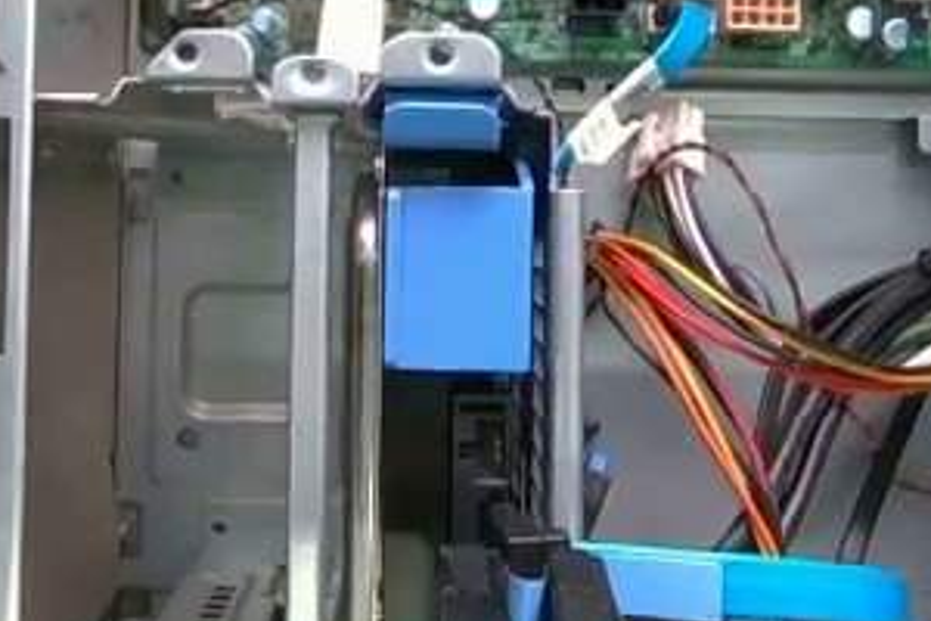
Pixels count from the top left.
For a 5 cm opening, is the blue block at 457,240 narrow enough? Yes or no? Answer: yes
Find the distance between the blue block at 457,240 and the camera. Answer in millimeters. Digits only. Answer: 176
